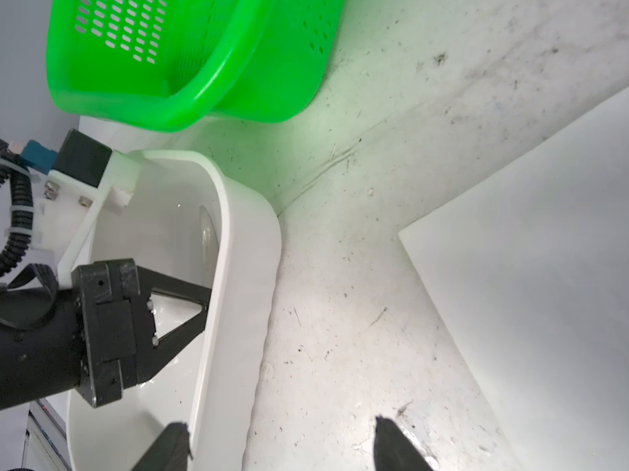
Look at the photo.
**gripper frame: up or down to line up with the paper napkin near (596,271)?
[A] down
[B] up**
B

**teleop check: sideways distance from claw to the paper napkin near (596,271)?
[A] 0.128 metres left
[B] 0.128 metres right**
B

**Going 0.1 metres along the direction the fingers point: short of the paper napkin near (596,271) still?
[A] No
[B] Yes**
A

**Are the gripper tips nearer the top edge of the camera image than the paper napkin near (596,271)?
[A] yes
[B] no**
B

